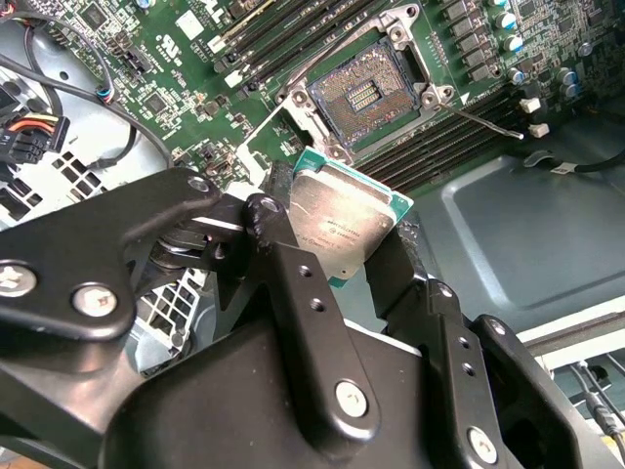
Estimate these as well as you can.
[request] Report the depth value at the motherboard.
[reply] 248 millimetres
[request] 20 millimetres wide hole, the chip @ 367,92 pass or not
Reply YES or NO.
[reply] NO
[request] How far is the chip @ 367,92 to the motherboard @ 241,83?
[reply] 82 millimetres
